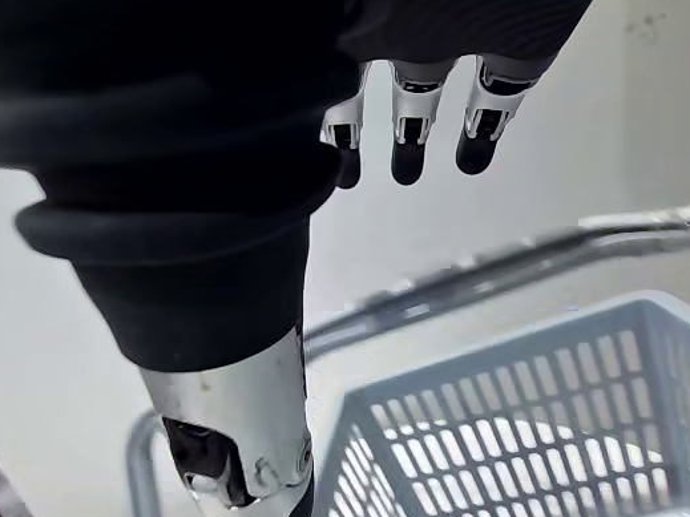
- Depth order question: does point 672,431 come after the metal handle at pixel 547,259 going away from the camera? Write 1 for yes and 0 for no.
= 1
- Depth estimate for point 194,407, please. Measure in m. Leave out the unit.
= 0.092
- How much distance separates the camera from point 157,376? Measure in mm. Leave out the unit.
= 89
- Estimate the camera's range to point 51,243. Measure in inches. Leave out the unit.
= 2.6
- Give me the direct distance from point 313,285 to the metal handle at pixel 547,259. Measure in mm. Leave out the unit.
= 458
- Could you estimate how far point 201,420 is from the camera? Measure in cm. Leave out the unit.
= 9.4
